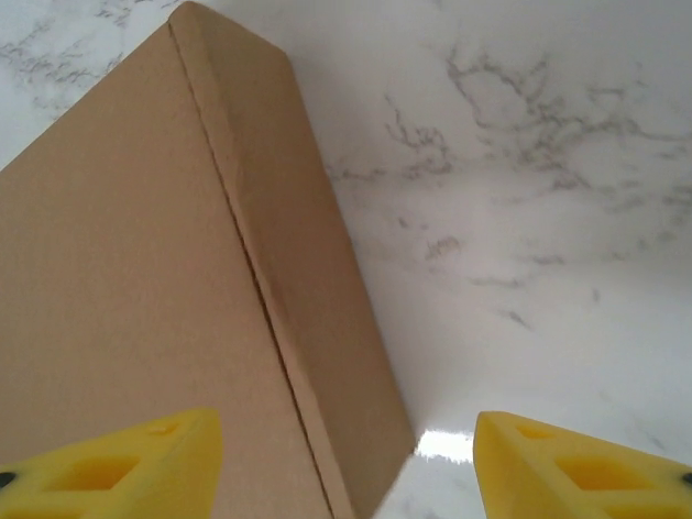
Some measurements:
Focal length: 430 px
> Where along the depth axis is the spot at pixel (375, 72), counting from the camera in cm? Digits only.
15.3
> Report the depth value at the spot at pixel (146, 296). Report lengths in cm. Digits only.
14.7
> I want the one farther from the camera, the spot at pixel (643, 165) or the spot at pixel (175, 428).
spot at pixel (643, 165)
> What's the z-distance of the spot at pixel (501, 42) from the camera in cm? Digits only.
13.3
